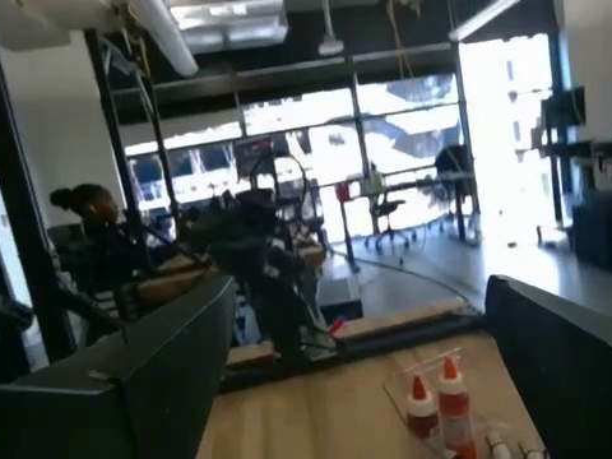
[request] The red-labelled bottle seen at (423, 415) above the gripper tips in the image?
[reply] no
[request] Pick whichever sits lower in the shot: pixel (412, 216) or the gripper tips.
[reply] the gripper tips
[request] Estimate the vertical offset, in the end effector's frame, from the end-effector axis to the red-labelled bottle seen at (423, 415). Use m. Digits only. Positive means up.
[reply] -0.281
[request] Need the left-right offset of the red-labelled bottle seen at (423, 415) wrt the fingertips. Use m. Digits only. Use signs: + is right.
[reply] 0.086
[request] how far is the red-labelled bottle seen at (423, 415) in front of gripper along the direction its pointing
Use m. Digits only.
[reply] 0.244
